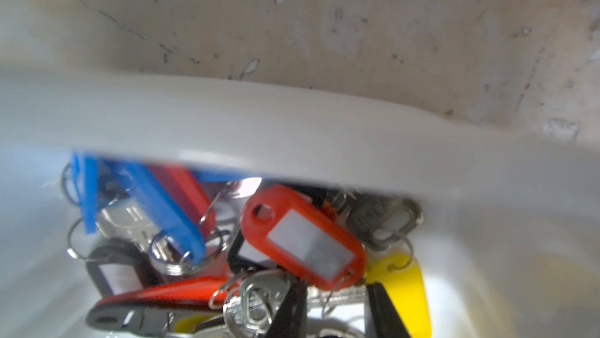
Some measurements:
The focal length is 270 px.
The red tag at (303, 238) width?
About 2.2cm.
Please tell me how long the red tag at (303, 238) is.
Around 4.6cm long.
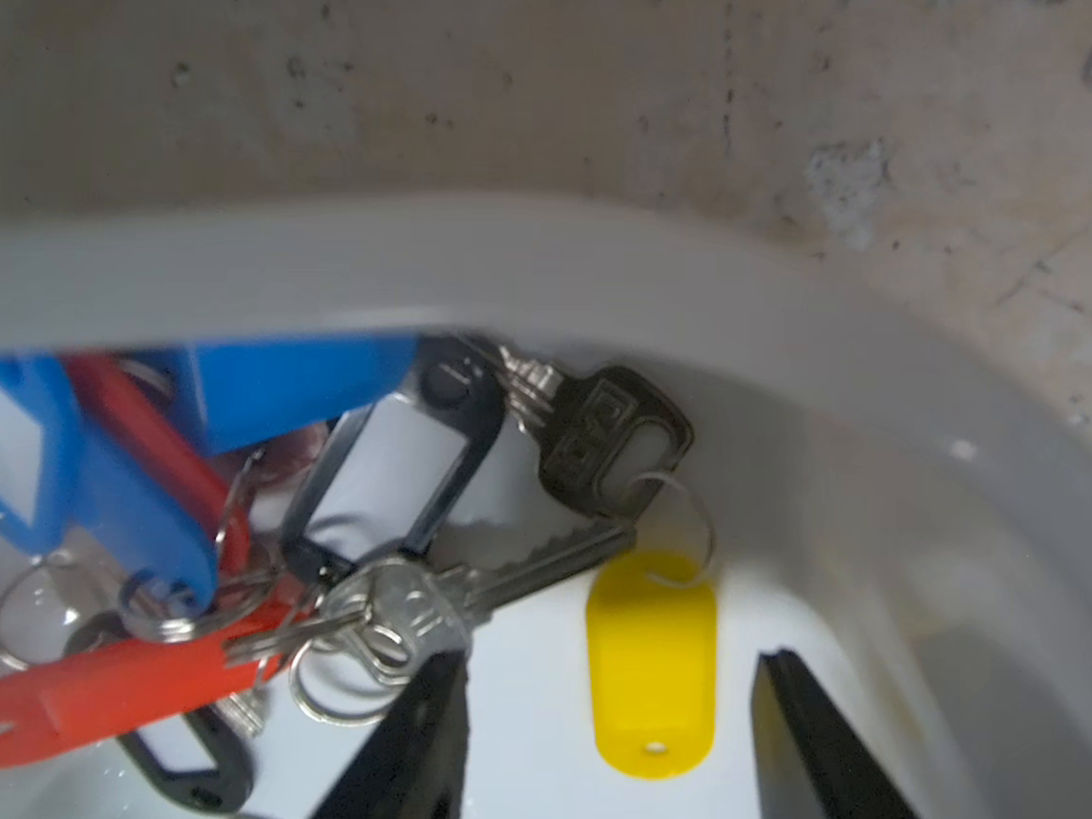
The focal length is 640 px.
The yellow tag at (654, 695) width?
About 2.2cm.
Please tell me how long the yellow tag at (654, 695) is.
Around 4.0cm long.
